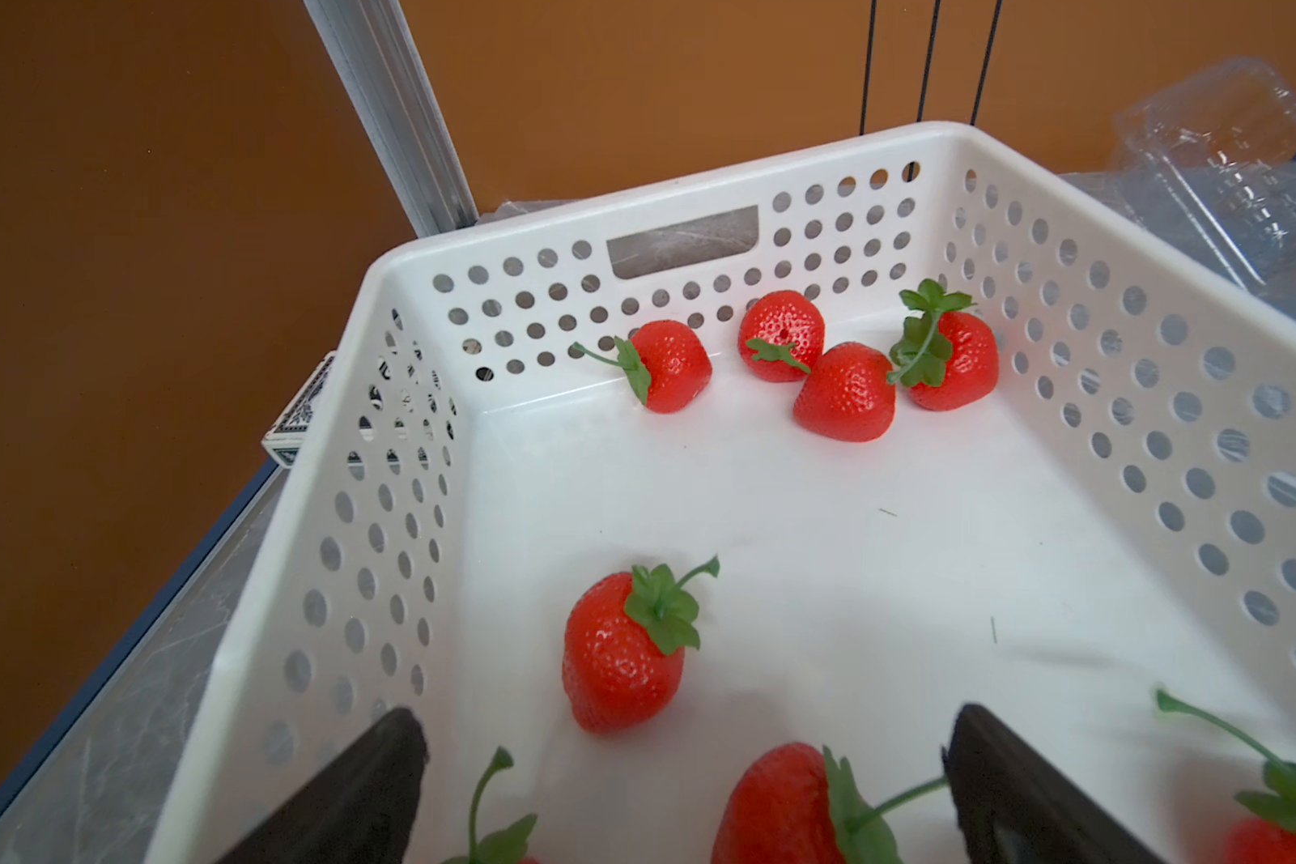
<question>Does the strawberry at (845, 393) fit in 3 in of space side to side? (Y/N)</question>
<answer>Y.</answer>
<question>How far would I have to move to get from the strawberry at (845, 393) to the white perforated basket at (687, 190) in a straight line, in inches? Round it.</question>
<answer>~4 in.</answer>
